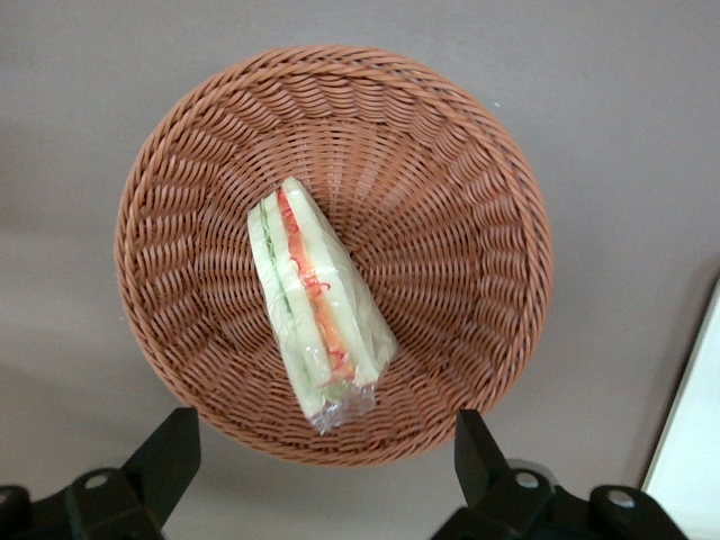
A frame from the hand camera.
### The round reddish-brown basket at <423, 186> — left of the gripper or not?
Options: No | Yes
No

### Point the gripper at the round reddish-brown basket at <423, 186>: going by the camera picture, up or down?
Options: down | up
up

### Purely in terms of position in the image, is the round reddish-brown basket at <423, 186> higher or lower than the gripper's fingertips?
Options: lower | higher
higher

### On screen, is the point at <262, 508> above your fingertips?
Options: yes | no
no

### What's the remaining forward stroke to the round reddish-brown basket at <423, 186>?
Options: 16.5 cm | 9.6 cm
16.5 cm

